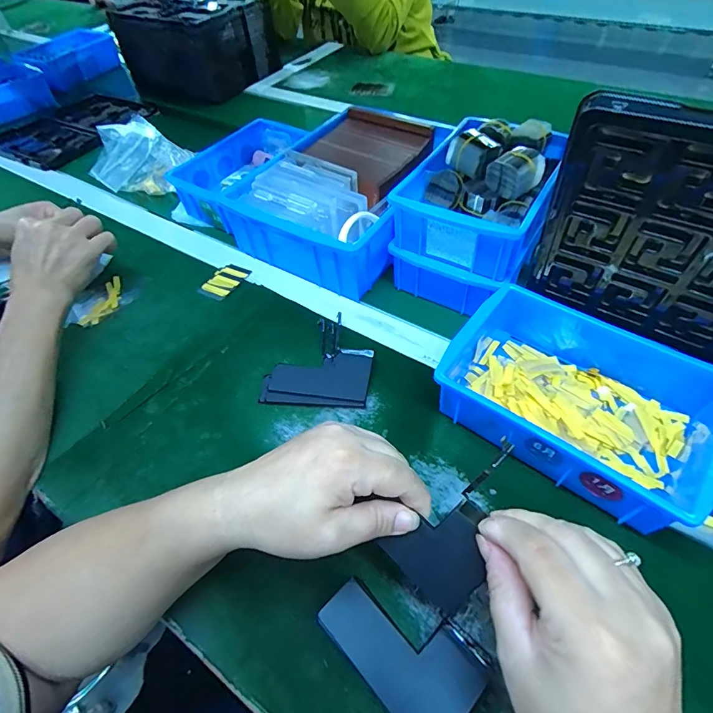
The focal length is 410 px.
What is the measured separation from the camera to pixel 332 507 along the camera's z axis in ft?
0.698

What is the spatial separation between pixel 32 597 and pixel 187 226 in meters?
0.491

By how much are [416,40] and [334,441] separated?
1325 mm

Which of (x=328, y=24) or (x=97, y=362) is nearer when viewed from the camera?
(x=97, y=362)

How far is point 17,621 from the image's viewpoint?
246 millimetres

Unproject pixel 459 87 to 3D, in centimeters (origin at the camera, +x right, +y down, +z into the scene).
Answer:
(22.4, -58.4, 89.0)

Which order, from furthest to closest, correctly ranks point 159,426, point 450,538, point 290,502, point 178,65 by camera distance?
point 178,65 → point 159,426 → point 450,538 → point 290,502

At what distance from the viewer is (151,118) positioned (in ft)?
2.844

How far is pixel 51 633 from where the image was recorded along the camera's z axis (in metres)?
0.241

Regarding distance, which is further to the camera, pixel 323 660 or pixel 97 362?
pixel 97 362

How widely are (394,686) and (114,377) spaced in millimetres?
376

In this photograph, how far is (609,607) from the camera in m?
0.158

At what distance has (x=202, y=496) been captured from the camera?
0.235 metres

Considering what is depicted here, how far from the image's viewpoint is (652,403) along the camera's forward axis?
0.362 meters

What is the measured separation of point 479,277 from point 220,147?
0.450m

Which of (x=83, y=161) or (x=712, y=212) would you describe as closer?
(x=712, y=212)

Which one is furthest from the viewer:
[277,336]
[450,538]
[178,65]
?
[178,65]

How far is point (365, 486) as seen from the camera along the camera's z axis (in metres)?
0.218

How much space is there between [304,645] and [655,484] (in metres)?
0.289

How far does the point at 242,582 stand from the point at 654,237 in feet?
1.263

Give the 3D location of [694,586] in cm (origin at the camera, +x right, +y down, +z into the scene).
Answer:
(24.2, 16.5, 29.4)

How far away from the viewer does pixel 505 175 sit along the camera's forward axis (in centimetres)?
40.0

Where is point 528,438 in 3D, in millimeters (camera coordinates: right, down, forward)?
(134, 64, 320)
